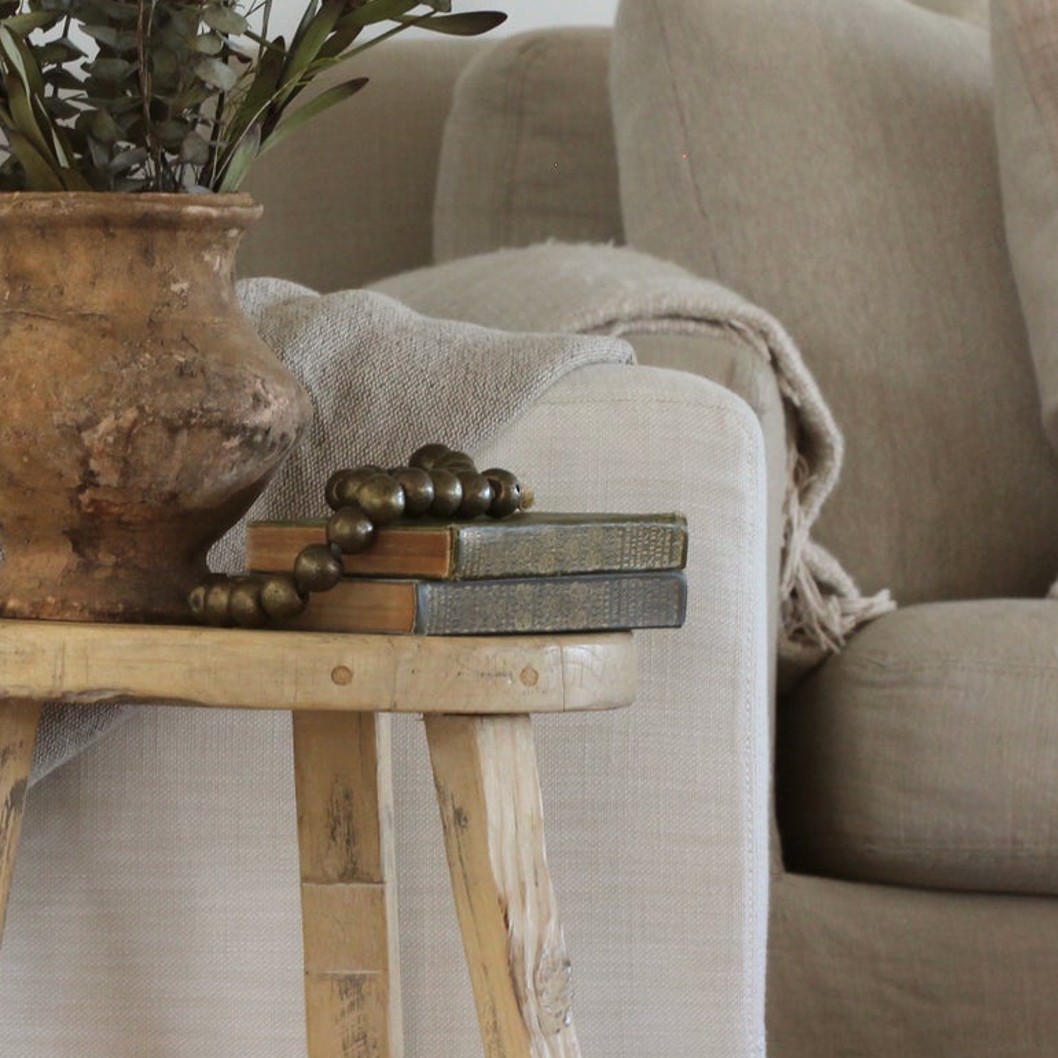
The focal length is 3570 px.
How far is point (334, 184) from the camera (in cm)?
305.4
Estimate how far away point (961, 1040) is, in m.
2.26
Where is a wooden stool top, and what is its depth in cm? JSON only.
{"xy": [265, 669], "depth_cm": 159.1}
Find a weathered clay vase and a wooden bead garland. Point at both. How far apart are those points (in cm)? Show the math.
Weathered clay vase: at (107, 400), depth: about 164.1 cm
Wooden bead garland: at (362, 526), depth: about 161.1 cm
Offset across the image: about 13.0 cm
Depth offset = 164.1 - 161.1 = 3.0 cm
Distance = sqrt(offset across the image^2 + depth offset^2) = sqrt(13.0^2 + 3.0^2) = 13.3 cm
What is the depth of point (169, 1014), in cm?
186.9
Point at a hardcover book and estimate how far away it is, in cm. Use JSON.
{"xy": [492, 547], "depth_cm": 160.5}
